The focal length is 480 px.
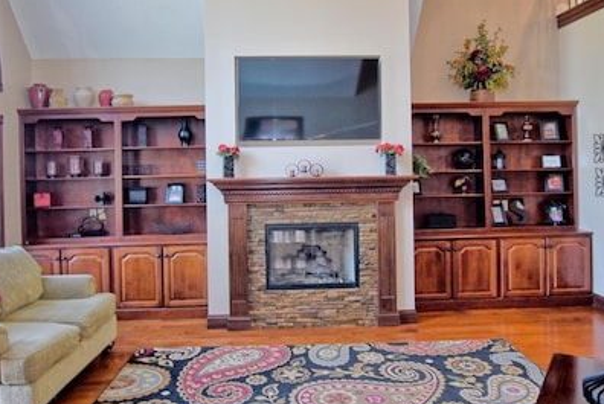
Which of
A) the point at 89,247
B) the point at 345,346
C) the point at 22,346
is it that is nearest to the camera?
the point at 22,346

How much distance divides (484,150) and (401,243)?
1.57m

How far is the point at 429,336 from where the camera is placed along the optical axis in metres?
4.46

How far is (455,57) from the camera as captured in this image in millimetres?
5690

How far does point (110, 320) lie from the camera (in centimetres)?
401

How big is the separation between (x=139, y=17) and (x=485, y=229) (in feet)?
14.6

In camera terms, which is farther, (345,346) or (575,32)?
(575,32)

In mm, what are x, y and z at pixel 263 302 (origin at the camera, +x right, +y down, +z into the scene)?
(-379, 957, 4702)

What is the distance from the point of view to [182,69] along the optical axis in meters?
5.51

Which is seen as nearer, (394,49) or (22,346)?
(22,346)

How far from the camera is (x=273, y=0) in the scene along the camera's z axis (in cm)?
454

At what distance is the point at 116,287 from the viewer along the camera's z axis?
4962 mm

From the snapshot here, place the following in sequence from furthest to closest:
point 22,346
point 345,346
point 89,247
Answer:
1. point 89,247
2. point 345,346
3. point 22,346

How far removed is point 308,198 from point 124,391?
2211 mm

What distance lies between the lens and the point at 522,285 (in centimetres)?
529

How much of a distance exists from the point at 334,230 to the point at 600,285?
2923mm

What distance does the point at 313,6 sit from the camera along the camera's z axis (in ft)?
15.0

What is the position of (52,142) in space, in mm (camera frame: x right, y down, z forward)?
(-2807, -675, 5303)

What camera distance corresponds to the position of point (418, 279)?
5180mm

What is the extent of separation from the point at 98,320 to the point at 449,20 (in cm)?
494

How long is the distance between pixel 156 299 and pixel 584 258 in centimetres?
458

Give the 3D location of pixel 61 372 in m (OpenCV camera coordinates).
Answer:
(-1.57, 1.10, 3.19)
